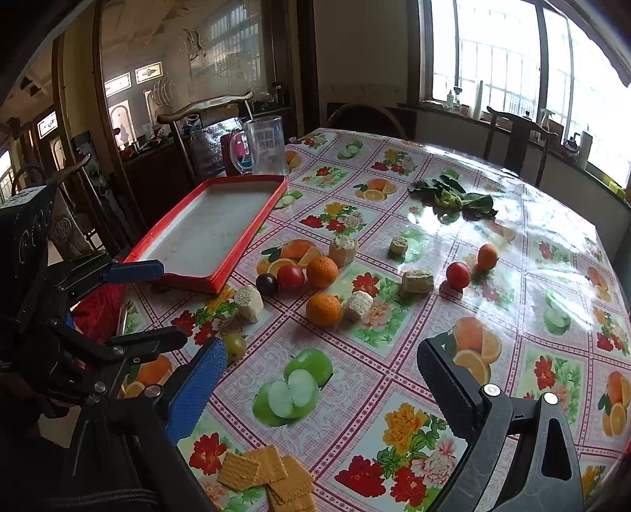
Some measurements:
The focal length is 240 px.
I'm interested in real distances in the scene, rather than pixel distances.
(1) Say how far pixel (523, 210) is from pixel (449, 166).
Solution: 19.9 cm
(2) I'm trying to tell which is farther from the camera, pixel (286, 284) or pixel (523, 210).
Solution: pixel (523, 210)
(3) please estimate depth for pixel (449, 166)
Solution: 46.4 cm
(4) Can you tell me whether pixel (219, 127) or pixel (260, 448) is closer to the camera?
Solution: pixel (260, 448)
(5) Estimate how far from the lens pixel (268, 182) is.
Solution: 47.8 cm
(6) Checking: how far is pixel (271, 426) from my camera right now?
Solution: 17.2 cm
